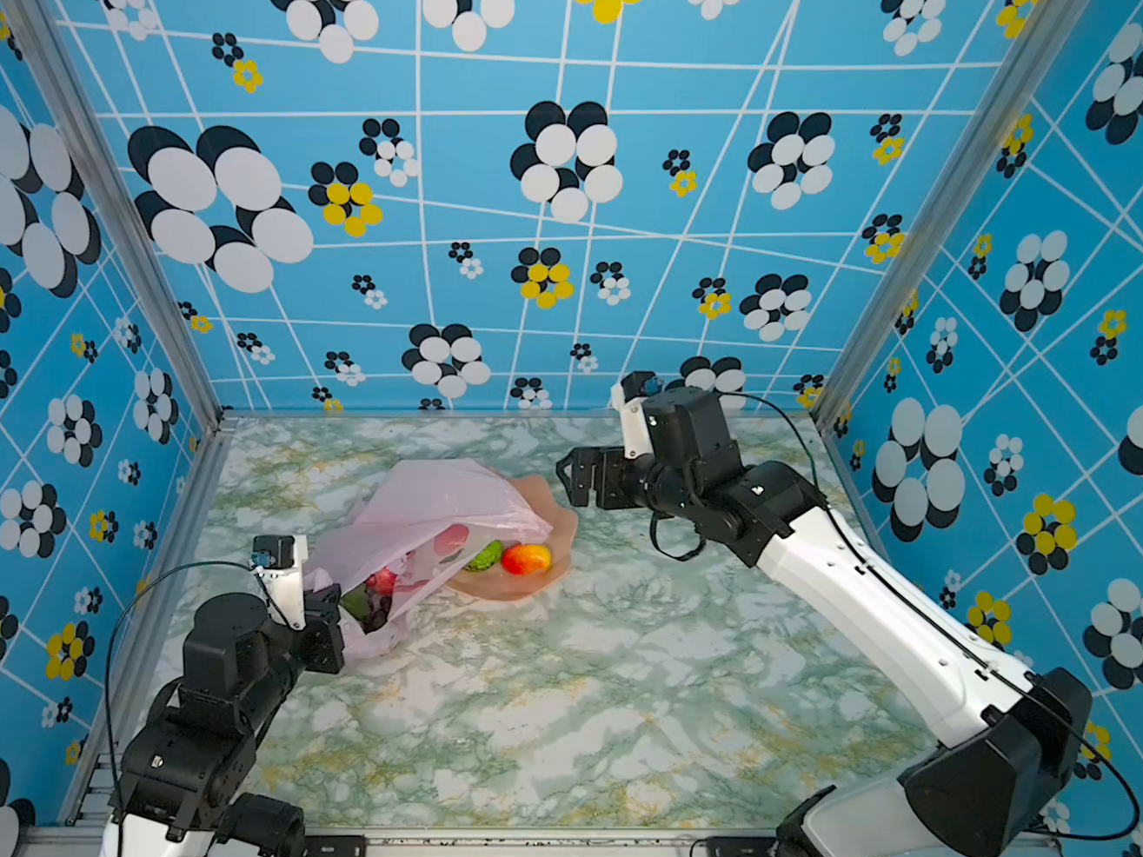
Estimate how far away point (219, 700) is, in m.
0.507
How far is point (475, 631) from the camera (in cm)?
94.9
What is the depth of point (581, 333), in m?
1.134
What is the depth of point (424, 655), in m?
0.929
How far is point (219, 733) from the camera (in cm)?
50.1
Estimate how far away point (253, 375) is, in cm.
120.8
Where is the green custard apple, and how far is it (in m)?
(490, 554), 0.964 m
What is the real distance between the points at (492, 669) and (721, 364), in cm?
70.4
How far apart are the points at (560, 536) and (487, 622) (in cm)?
18.3
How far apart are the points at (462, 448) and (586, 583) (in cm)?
33.9
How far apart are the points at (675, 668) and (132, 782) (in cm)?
69.8
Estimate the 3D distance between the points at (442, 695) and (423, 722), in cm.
4.4
